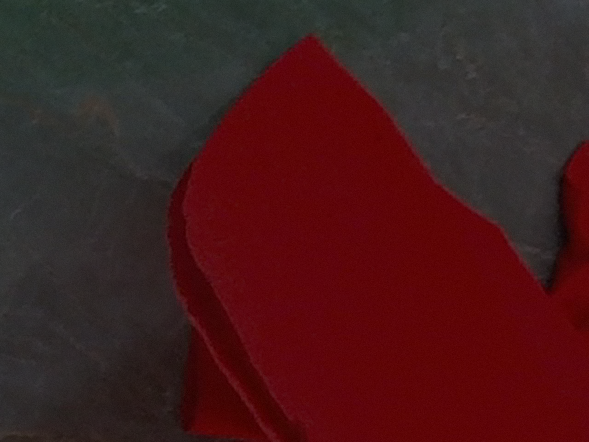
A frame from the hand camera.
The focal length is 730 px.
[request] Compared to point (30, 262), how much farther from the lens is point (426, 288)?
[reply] 0.094 meters
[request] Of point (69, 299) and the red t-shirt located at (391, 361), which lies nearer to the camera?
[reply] point (69, 299)
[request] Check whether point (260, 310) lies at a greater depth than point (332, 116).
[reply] no
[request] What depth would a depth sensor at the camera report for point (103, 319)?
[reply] 0.293 meters
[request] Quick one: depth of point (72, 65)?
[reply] 0.309 meters
